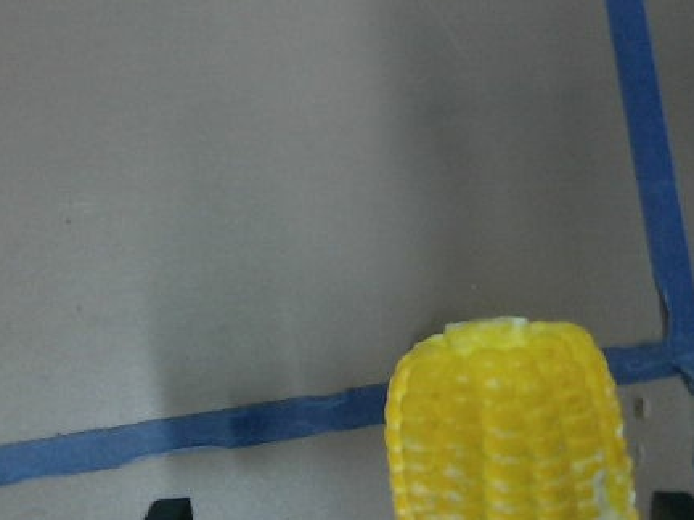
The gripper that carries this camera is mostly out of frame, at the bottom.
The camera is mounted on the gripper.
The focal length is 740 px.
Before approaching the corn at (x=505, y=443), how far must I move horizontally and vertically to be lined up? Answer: 2 cm to the right and 2 cm up
